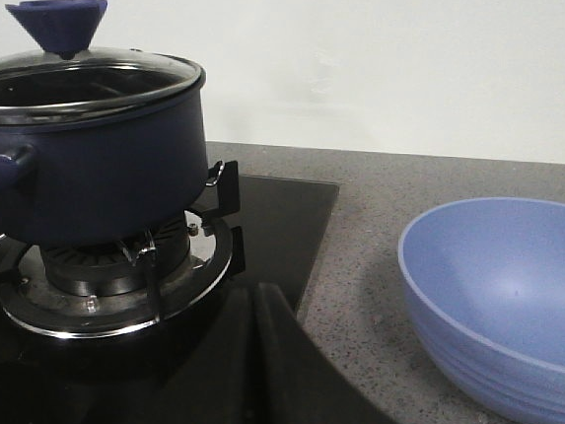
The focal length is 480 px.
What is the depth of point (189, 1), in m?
0.561
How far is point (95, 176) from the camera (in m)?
0.281
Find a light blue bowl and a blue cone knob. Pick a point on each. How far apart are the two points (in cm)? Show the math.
Light blue bowl: pixel (501, 301), depth ~ 31.7 cm
Blue cone knob: pixel (60, 24), depth ~ 29.6 cm
Offset in the image plane ~ 32.8 cm
Depth offset = 31.7 - 29.6 = 2.1 cm
Straight-line distance = sqrt(offset in the image plane**2 + depth offset**2) = sqrt(32.8**2 + 2.1**2) = 32.9 cm
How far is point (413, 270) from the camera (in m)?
0.299
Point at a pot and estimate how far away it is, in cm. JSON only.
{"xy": [88, 172], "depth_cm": 27.8}
